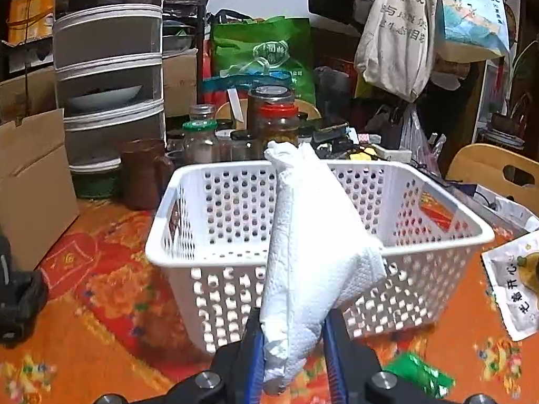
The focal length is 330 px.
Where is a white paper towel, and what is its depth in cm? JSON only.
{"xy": [311, 247], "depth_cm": 10.5}
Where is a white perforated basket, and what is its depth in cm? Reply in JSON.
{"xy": [208, 265], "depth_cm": 22.5}
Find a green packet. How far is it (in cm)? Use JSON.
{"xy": [419, 373], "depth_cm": 27.0}
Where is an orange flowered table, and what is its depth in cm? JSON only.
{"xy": [56, 350], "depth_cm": 27.3}
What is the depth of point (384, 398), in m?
0.070
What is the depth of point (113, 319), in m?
0.330
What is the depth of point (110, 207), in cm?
56.5
